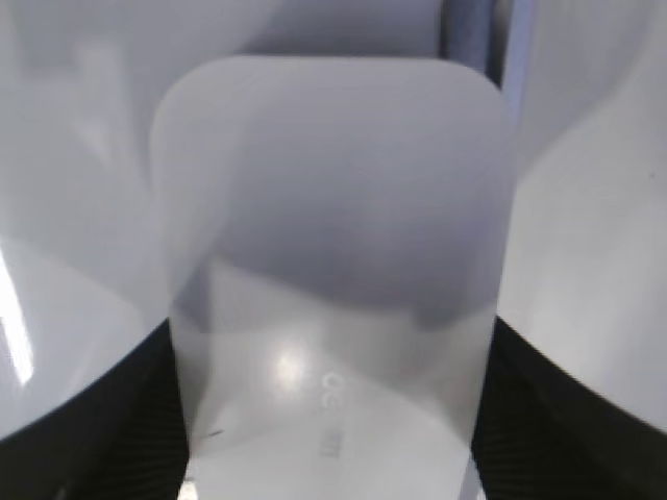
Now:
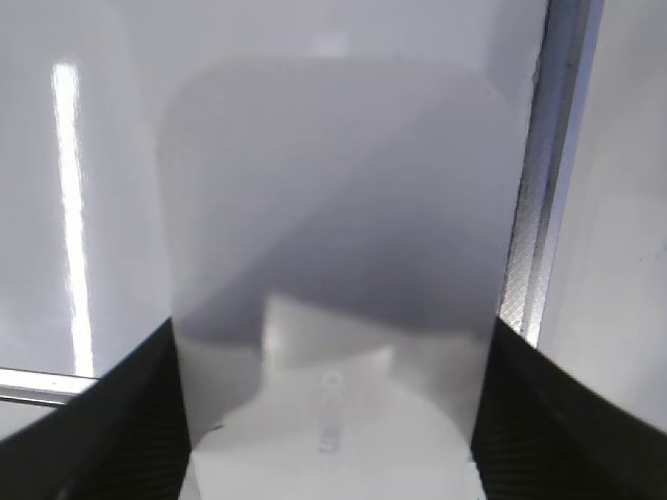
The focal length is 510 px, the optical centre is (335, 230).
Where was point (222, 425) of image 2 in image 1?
moved
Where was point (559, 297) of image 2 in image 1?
[522, 253]
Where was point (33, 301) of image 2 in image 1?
out of view
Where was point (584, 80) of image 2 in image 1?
out of view
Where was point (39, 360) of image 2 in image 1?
out of view
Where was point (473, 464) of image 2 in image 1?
moved
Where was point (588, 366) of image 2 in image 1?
[569, 342]
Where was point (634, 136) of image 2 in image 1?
out of view
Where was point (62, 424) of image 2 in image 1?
on the gripper
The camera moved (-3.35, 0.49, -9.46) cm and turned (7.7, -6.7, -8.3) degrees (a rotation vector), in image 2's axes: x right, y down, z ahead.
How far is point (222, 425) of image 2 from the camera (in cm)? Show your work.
Match in image 1: it moved, so can't triangulate
Depth ≈ 10.1 cm
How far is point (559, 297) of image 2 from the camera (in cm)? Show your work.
Match in image 1: (522, 253)
Lens distortion: small
Corrected for the turn = (522, 253) rotated by (-7.7, 6.7, 8.3) degrees = (586, 359)
Parallax in y = 359 − 297 = 62 px
Pixels from centre = 359 − 230 = 129 px
Depth = (focal length × move down − pixels from centre × move ahead) / parallax = (510 × 0.49 − 129 × (-9.46)) / 62 = (249.9 − (-1220.34)) / 62 = 1470.24 / 62 = 23.7 cm
